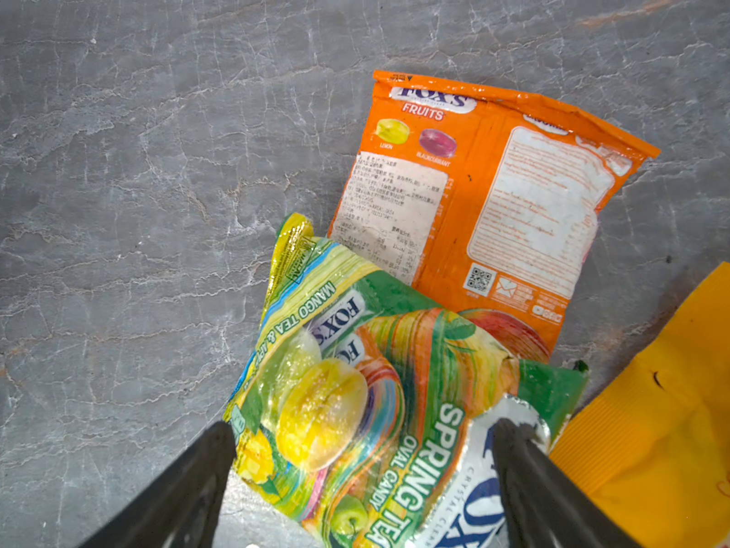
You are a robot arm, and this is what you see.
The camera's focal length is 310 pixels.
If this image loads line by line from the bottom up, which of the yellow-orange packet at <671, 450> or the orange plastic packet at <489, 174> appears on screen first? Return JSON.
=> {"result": "the yellow-orange packet"}
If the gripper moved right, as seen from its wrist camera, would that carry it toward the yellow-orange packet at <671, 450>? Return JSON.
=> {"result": "yes"}
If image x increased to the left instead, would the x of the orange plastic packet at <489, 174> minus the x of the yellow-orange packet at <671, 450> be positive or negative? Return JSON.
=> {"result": "positive"}
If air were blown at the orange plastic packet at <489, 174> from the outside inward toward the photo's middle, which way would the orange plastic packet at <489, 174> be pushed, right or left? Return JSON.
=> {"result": "left"}
